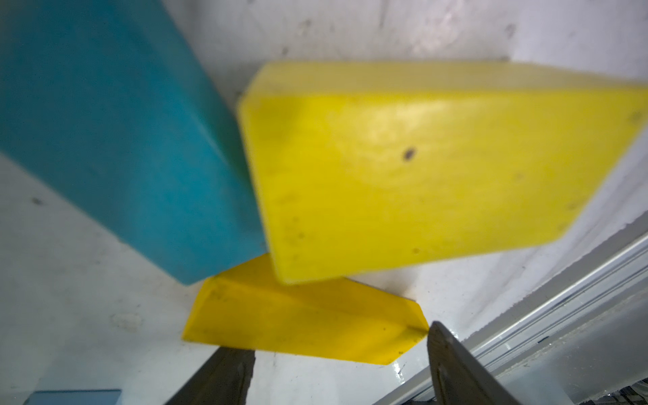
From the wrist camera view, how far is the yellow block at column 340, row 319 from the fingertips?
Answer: 2.0 centimetres
